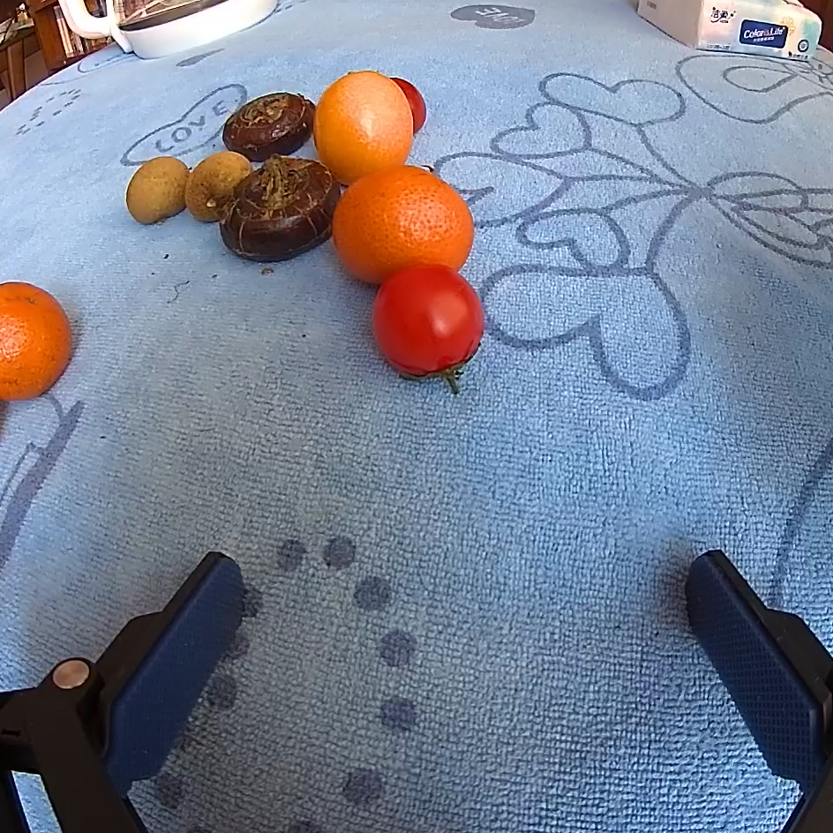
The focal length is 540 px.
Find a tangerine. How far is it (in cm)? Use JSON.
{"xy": [394, 220], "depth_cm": 13.3}
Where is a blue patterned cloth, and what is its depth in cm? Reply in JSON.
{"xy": [463, 741], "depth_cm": 8.8}
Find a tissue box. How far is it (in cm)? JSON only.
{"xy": [703, 12], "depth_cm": 27.4}
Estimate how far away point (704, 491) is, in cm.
11.8
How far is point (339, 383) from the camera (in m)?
0.138
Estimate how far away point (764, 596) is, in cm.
10.2
